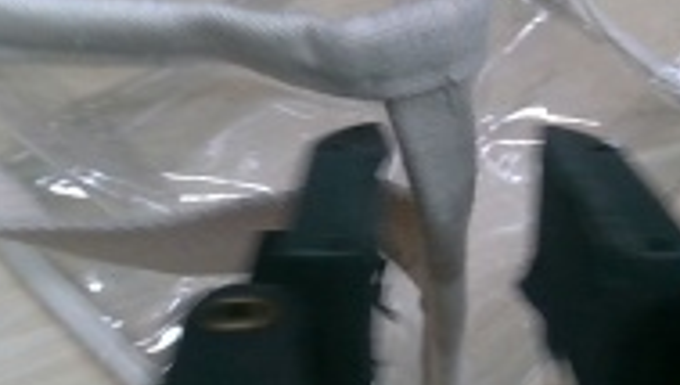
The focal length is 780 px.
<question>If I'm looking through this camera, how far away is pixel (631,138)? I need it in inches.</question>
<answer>About 12.8 in.</answer>
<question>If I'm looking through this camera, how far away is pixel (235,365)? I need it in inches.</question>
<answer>About 2.6 in.</answer>
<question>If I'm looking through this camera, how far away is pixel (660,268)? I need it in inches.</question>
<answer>About 2.9 in.</answer>
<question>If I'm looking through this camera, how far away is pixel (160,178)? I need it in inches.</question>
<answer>About 12.0 in.</answer>
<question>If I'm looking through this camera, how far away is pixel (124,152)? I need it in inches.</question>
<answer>About 12.1 in.</answer>
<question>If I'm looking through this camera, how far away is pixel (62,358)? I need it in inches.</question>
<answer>About 10.8 in.</answer>
